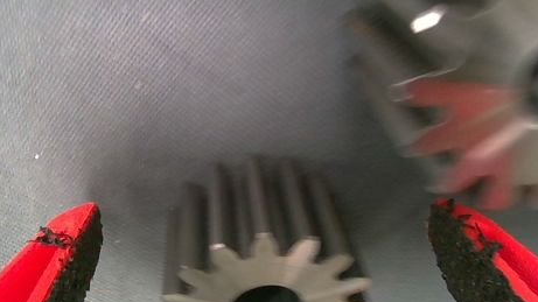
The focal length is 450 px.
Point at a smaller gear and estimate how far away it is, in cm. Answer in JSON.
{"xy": [264, 283], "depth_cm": 8.5}
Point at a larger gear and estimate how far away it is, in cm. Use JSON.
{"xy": [503, 56], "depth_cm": 6.1}
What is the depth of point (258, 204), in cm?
9.0
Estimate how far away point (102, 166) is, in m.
0.100
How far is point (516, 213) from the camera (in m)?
0.116
